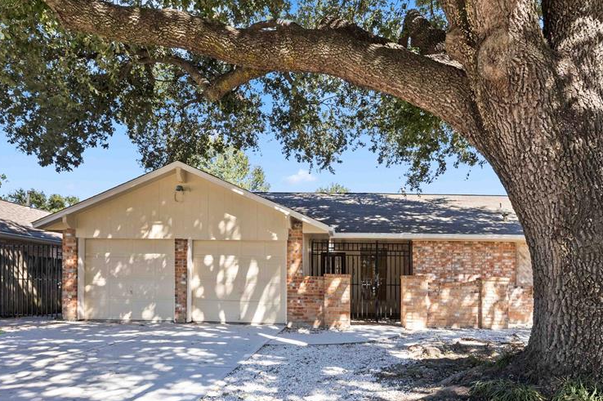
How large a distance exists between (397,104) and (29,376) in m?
9.37

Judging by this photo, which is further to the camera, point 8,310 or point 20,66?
point 8,310

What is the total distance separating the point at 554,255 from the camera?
4.34 meters

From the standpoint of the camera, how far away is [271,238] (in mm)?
11675

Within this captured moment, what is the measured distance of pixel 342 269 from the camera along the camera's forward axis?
13.5 m

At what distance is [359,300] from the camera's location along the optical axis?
13490 millimetres

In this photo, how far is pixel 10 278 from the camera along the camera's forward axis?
13.4m

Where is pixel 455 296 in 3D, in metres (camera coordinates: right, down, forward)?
(4.31, 2.67, 11.23)

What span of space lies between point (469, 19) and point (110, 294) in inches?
461

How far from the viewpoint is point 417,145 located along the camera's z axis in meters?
12.3

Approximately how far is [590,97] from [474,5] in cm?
164

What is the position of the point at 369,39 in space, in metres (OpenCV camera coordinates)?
(0.97, -2.23, 5.94)

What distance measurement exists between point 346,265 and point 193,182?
5833mm

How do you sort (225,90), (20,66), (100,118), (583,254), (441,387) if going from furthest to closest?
1. (100,118)
2. (20,66)
3. (225,90)
4. (441,387)
5. (583,254)

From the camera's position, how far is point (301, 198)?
16.3 meters

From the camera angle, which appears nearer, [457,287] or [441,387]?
[441,387]

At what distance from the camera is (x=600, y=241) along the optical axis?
4.07 metres

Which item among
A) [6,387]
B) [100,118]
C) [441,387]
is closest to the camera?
[441,387]

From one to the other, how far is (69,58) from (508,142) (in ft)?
32.9

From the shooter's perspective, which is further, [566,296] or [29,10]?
[29,10]

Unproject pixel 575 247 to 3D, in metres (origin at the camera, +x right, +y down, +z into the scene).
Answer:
(2.91, 0.49, 4.18)

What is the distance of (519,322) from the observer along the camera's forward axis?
11021 mm

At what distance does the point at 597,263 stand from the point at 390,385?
307cm
